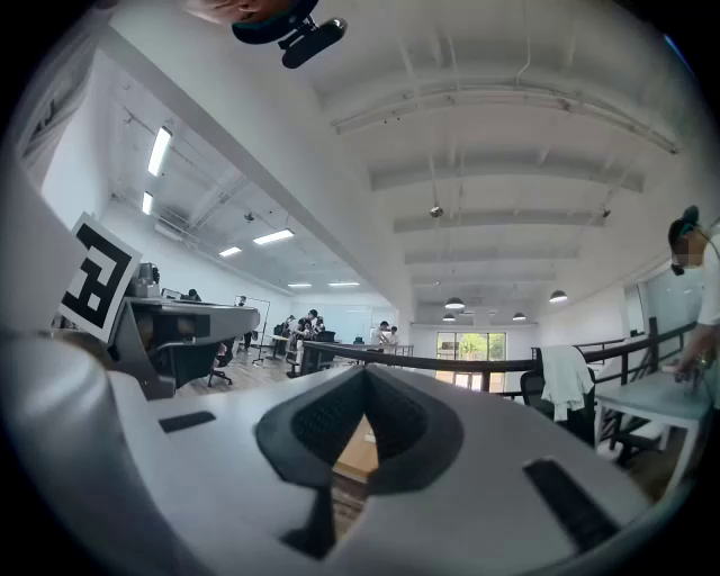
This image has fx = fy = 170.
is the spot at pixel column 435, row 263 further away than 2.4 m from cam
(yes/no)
yes
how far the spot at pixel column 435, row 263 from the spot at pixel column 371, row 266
2.92 m
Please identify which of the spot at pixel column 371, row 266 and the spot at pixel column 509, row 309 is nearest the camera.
the spot at pixel column 371, row 266
